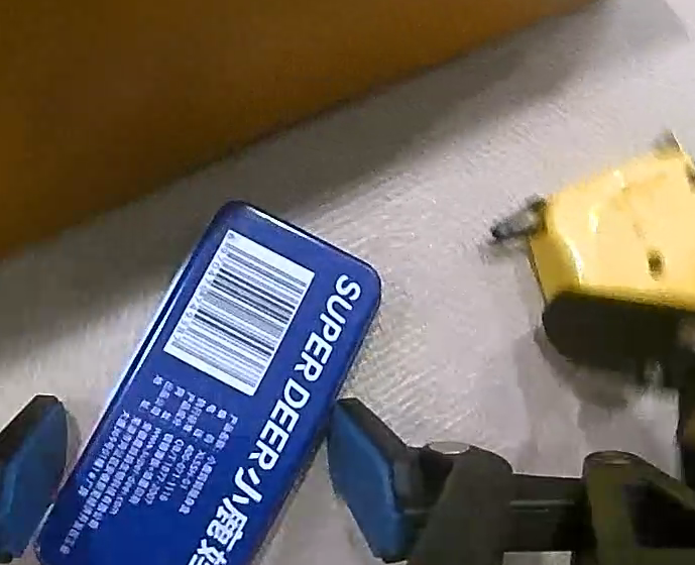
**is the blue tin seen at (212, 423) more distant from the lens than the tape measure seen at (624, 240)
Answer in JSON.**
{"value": false}

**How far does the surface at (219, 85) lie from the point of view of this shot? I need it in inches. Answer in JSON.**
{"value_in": 5.8}

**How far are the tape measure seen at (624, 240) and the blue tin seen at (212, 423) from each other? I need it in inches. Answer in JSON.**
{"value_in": 4.1}

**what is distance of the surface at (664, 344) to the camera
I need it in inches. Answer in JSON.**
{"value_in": 5.7}

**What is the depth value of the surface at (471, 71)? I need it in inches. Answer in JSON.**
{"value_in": 8.3}

